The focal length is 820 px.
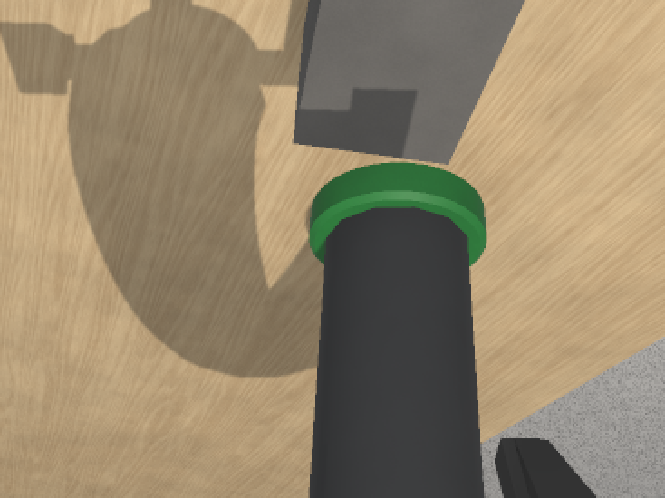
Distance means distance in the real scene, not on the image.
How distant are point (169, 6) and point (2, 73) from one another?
0.297 feet

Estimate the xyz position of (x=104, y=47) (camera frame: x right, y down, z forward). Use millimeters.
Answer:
(-96, -85, 336)

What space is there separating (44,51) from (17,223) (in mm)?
146

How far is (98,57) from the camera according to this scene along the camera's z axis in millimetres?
341

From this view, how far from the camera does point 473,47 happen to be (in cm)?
25.1

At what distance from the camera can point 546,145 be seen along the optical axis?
37.8cm

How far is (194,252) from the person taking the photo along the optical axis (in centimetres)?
47.1

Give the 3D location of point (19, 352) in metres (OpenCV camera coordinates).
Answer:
(-0.237, 0.078, 0.604)

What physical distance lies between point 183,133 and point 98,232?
0.110 meters

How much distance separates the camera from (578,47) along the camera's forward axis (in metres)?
0.328

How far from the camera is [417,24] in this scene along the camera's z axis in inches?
9.59

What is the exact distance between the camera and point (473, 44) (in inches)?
9.83

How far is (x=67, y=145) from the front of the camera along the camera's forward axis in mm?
392
